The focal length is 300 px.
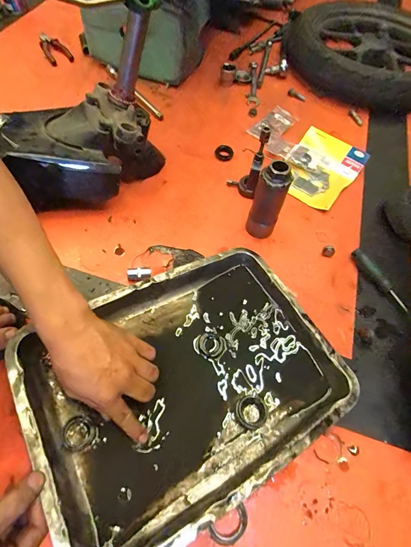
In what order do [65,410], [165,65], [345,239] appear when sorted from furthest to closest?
1. [165,65]
2. [345,239]
3. [65,410]

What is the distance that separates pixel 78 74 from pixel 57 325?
0.93 m

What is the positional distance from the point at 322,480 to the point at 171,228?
459mm

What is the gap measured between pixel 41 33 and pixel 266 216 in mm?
962

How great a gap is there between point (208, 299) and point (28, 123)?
1.491 feet

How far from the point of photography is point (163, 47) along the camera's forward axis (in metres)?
0.77

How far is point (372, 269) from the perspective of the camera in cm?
54.4

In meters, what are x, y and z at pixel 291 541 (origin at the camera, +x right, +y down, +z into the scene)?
(0.103, 0.322, 0.356)

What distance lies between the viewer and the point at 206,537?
13.76 inches

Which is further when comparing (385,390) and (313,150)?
(313,150)

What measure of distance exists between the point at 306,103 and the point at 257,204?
20.88 inches

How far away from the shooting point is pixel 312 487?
38.4cm

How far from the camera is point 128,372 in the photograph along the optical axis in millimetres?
337

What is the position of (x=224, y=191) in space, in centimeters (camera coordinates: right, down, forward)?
(4.0, -17.6, 63.7)

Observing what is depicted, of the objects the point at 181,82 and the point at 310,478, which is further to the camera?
the point at 181,82

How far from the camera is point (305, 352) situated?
1.479 ft

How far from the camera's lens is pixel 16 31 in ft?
3.11

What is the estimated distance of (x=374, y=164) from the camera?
78.0 centimetres

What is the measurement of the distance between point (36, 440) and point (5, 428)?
0.468 feet

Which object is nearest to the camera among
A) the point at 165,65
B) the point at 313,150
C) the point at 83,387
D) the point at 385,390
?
the point at 83,387

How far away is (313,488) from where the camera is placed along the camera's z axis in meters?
0.38

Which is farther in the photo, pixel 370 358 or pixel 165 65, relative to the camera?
pixel 165 65

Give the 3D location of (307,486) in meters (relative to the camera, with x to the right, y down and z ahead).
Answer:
(0.130, 0.274, 0.382)
